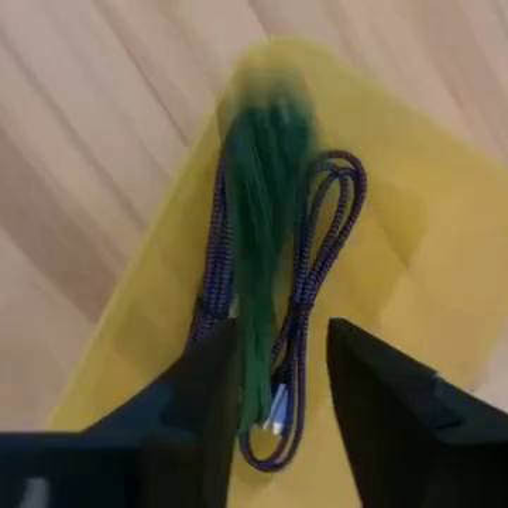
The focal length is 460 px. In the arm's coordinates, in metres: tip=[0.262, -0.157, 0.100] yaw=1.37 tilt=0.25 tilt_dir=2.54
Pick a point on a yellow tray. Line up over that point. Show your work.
Yellow tray: at (440, 258)
Spot straight below the gripper: (248, 272)
Offset right in the image ≈ 0.097 m
Offset up in the image ≈ 0.002 m
Image right, in the arm's axes = (cos(yaw), sin(yaw)) = (cos(1.37), sin(1.37)) = (0.199, 0.980)
Image up, in the arm's axes = (-sin(yaw), cos(yaw)) = (-0.980, 0.199)
Move = offset right * image right + offset up * image up = 0.097 * (0.199, 0.980) + 0.002 * (-0.980, 0.199) = (0.017, 0.095) m
Target = tip + move = (0.262, -0.157) + (0.017, 0.095) = (0.279, -0.062) m
Length of the move = sqrt(0.017^2 + 0.095^2) = 0.097 m
Lined up before the move (within 0.02 m)? 0.097 >= 0.02, so no
